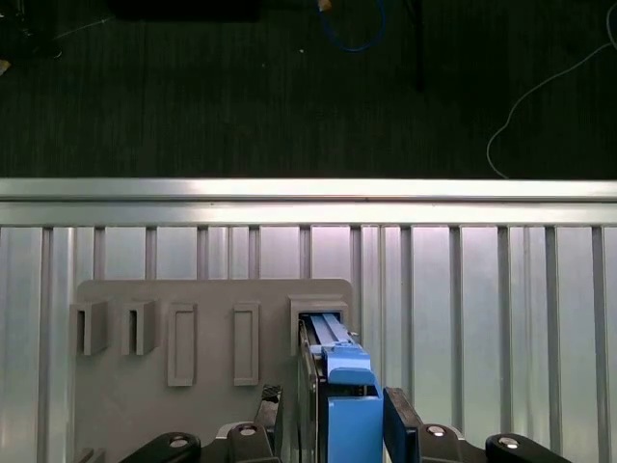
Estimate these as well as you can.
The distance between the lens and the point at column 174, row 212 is 295 mm.
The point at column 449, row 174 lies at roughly 1133 mm from the camera.
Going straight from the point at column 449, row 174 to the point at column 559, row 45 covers 552 mm.
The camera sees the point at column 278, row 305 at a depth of 286 mm.
